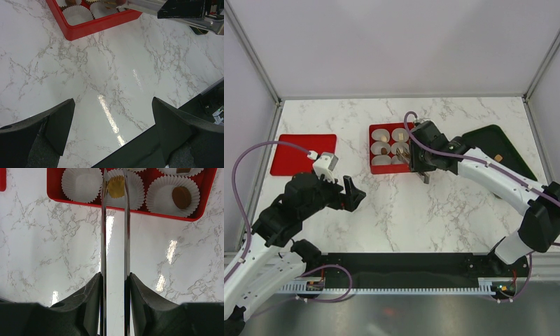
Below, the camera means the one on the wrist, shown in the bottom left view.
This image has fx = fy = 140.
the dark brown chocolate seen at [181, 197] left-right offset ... Right by 4.2 inches.
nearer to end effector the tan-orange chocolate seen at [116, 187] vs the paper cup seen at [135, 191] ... The tan-orange chocolate.
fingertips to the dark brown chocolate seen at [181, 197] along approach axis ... 5.6 inches.
